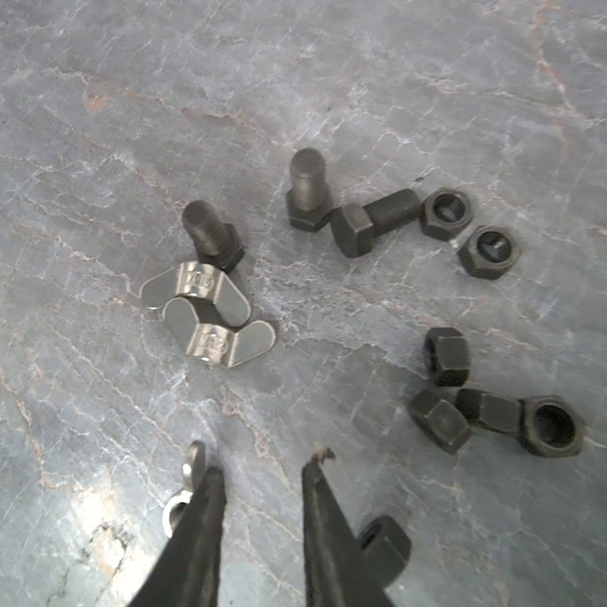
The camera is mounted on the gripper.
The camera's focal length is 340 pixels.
Coming at the black bolt located at (x=212, y=236) from the side opposite the black nut located at (x=383, y=547): is that the left or right in the camera image? -> left
Suppose the black nut located at (x=383, y=547) was the goal and the gripper had been traveling to the left as the camera sees it. Has it stopped short or overshot? -> overshot
For a person standing where the camera is and facing the same way, which hand, right or left, is farther from the black bolt located at (x=212, y=236)? -> right
